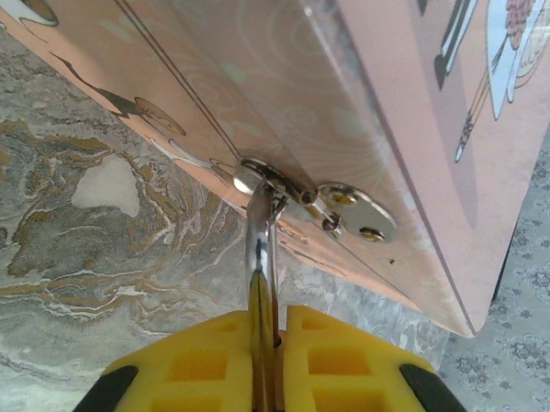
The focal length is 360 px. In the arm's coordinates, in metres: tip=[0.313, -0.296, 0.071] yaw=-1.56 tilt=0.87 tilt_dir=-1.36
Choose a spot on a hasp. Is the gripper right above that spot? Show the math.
Hasp: pixel (331, 205)
Spot straight below the gripper: (152, 264)
Error right in the picture ≈ 0.006 m
Error up in the picture ≈ 0.035 m
Picture right, in the arm's axes = (cos(yaw), sin(yaw)) = (cos(-1.56), sin(-1.56)) = (0.011, -1.000)
Picture up, in the arm's axes = (-sin(yaw), cos(yaw)) = (1.000, 0.011)
Move = error right × picture right + error up × picture up = 0.006 × (0.011, -1.000) + 0.035 × (1.000, 0.011) = (0.035, -0.006) m
Goal = tip + move = (0.313, -0.296) + (0.035, -0.006) = (0.348, -0.302) m
Distance to move = √(0.035² + (-0.006)²) = 0.036 m
Lined up (within 0.02 m)? 0.036 ≥ 0.02, so no
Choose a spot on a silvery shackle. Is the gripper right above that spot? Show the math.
Silvery shackle: pixel (261, 248)
Spot straight below the gripper: (152, 264)
Error right in the picture ≈ -0.012 m (measured parallel to the ground, though from here the point appears right of the landing spot)
Error up in the picture ≈ 0.029 m
Picture right, in the arm's axes = (cos(yaw), sin(yaw)) = (cos(-1.56), sin(-1.56)) = (0.011, -1.000)
Picture up, in the arm's axes = (-sin(yaw), cos(yaw)) = (1.000, 0.011)
Move = error right × picture right + error up × picture up = -0.012 × (0.011, -1.000) + 0.029 × (1.000, 0.011) = (0.029, 0.012) m
Goal = tip + move = (0.313, -0.296) + (0.029, 0.012) = (0.342, -0.284) m
Distance to move = √(0.029² + 0.012²) = 0.031 m
Lined up (within 0.02 m)? 0.031 ≥ 0.02, so no
